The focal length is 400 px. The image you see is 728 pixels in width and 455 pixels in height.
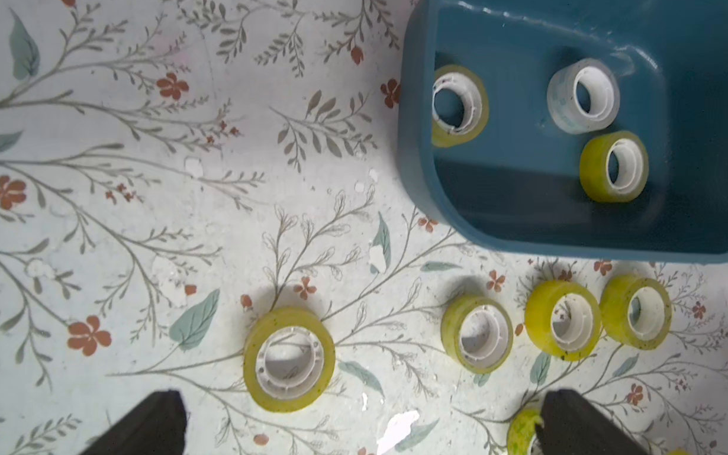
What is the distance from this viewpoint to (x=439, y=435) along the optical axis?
10.70 inches

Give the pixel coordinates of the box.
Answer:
[601,231]

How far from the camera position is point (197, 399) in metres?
0.23

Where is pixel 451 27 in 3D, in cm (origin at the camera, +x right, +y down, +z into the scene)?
(6.0, -12.9, 25.9)

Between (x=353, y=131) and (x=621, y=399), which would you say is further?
(x=621, y=399)

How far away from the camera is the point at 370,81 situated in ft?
0.82

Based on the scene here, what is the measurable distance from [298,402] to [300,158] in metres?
0.13

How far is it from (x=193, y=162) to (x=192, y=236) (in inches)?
1.55

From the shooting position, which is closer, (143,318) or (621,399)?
(143,318)

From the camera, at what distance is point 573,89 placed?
0.27 meters

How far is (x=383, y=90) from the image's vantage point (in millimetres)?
253

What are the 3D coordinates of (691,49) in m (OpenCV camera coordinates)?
(0.246, -0.126, 0.282)

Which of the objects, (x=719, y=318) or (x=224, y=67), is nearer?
(x=224, y=67)

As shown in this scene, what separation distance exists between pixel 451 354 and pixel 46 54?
0.918ft

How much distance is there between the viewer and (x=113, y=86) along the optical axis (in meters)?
0.21

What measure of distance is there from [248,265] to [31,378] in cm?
11.2

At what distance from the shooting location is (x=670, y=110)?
0.30m

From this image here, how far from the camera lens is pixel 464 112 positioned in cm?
26.3
